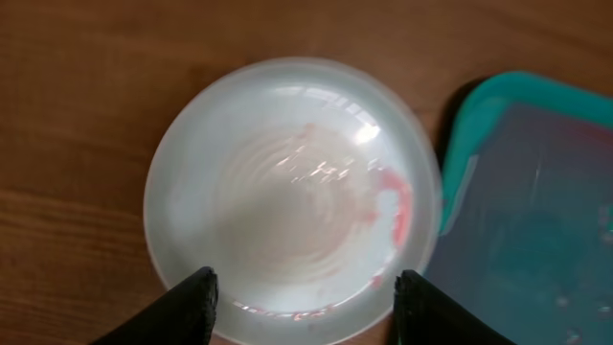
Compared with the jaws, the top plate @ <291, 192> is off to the left.
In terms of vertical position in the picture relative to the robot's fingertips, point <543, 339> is further down.
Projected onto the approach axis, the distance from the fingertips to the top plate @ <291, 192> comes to 12.2 cm.
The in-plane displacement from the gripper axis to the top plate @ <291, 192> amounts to 1.1 cm to the left and 3.7 cm down.
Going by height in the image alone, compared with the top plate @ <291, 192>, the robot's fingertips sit lower.
